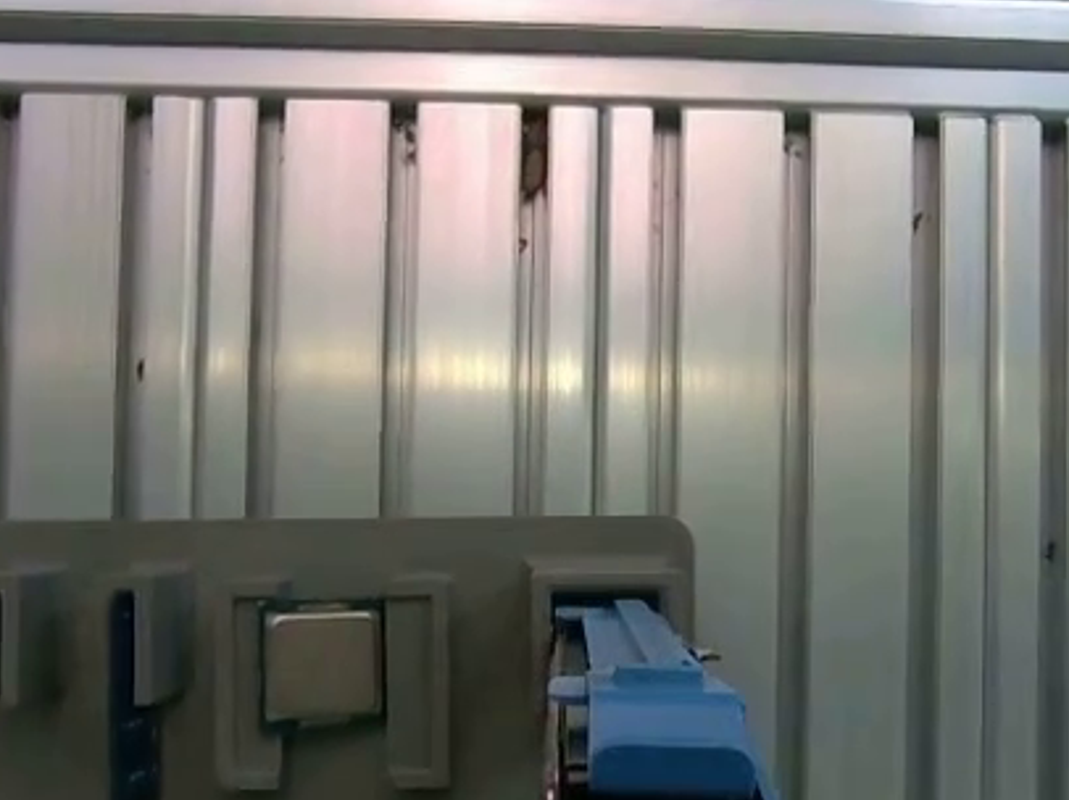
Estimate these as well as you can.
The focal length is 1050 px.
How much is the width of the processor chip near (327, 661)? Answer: about 3.3 centimeters
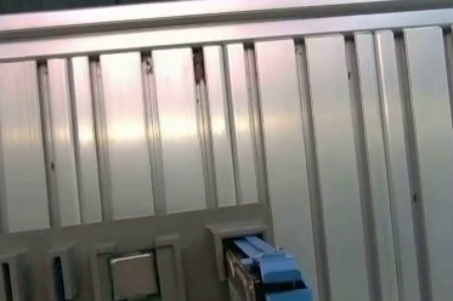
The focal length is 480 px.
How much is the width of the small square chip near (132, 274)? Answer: about 3.1 centimeters
